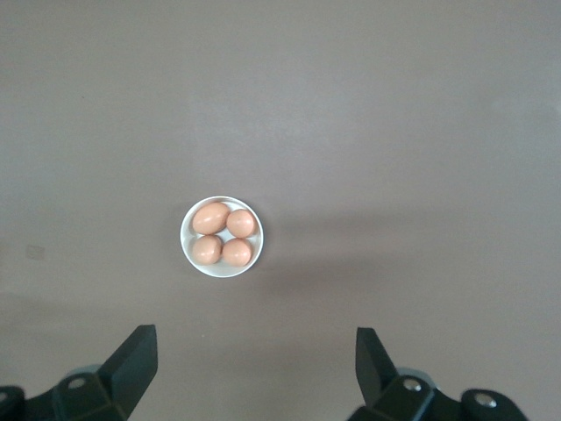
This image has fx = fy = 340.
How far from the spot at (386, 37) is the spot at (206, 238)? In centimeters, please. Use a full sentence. Taking depth into account, the spot at (206, 238) and the spot at (386, 37) are 39.1cm apart.
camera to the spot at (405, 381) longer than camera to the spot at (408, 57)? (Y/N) N.
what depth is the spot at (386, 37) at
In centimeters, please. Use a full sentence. Relative to the camera, the spot at (386, 37) sits at a depth of 48.7cm.
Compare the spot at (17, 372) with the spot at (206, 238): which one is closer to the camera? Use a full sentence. The nearer to the camera, of the spot at (17, 372) and the spot at (206, 238), is the spot at (206, 238).
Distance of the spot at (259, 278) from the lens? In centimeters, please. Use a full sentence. The camera is separated from the spot at (259, 278) by 54.0cm.
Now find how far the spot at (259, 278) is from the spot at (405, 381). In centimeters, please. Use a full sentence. A straight line from the spot at (405, 381) to the spot at (259, 278) would be 44.4cm long.
